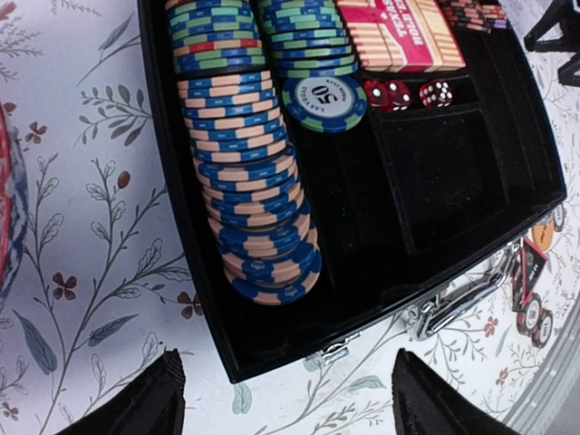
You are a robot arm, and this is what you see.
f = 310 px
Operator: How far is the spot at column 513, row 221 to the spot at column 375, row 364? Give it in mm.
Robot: about 122 mm
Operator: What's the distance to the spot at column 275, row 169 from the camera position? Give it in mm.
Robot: about 106 mm
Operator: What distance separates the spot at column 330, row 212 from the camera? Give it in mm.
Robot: about 147 mm
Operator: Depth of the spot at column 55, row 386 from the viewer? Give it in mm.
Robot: about 106 mm
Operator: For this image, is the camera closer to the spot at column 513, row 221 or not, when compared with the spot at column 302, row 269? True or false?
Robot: false
